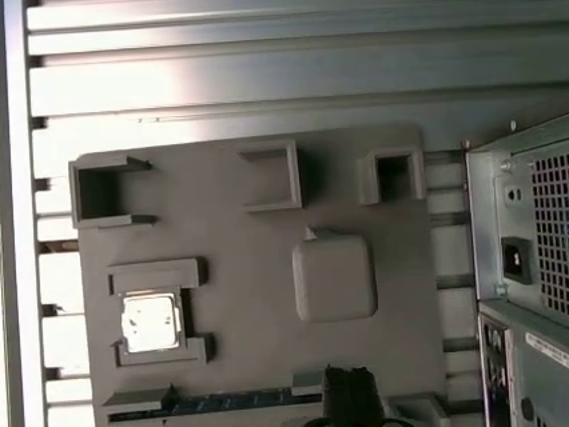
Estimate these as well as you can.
Along the camera's viewing axis, the grey tray at pixel (247, 250) is 331 millimeters out.
A straight line from the grey tray at pixel (247, 250) to pixel (267, 359) would be 69 millimeters long.
The picture puts pixel (337, 254) at a depth of 190 millimeters.
Of the two, pixel (525, 216) and pixel (166, 18), the farther is pixel (166, 18).
The distance between the lens and pixel (188, 14) is 339 millimeters.
Measured in 3D, the distance from pixel (441, 28) to pixel (337, 254) is 212 millimeters.
In the real scene, pixel (188, 14) and pixel (199, 172) are separated by 104 millimeters, point to point.
